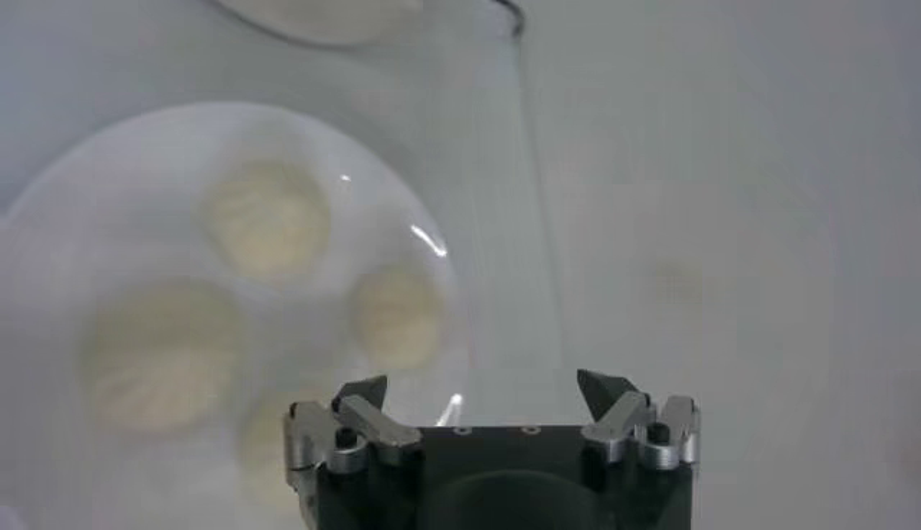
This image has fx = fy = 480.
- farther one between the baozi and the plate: the baozi
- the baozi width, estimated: 9 cm
